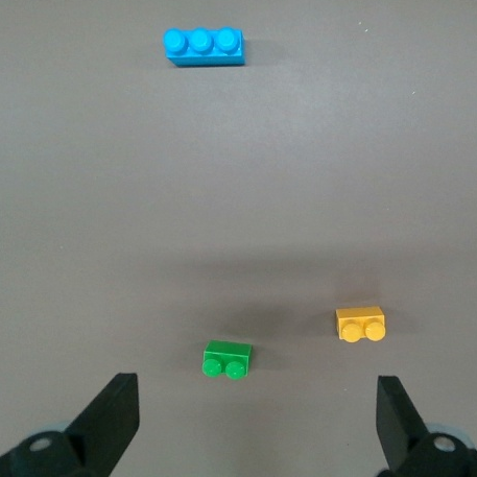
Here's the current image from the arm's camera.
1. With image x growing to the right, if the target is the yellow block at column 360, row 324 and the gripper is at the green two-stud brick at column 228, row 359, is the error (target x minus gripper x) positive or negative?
Positive.
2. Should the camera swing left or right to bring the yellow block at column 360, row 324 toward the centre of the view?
Right.
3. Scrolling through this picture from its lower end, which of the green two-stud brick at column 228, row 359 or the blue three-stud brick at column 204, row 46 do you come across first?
The green two-stud brick.
